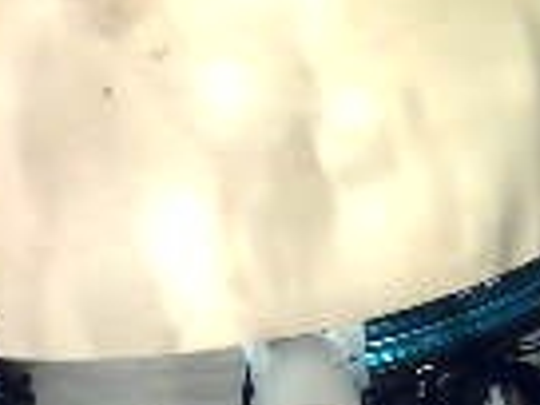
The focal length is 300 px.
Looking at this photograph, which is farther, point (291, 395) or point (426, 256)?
point (426, 256)

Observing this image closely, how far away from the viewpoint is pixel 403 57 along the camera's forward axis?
0.807ft

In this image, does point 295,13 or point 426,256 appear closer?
point 295,13

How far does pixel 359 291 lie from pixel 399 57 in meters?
0.22

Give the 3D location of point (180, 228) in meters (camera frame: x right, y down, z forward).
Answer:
(-0.081, 0.024, 0.262)

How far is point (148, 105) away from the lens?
24.2 centimetres

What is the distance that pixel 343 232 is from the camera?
0.883 ft

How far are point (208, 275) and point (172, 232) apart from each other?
54 millimetres

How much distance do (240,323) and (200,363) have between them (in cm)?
93.6

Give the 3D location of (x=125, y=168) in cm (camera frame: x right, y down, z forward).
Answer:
(-13.2, -3.2, 25.0)

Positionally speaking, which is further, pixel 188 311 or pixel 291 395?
pixel 188 311

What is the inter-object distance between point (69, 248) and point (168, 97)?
187 mm

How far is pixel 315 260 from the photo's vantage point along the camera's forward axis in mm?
272

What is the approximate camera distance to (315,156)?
25.7 cm

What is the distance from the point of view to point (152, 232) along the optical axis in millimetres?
262

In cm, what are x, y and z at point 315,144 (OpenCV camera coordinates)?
(4.0, -4.9, 25.5)

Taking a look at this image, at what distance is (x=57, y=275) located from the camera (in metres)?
0.27

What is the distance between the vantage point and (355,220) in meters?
0.27

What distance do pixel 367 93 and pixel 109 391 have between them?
57.24 inches

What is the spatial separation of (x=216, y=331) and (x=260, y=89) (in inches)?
9.27

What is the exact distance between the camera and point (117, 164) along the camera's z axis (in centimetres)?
24.9
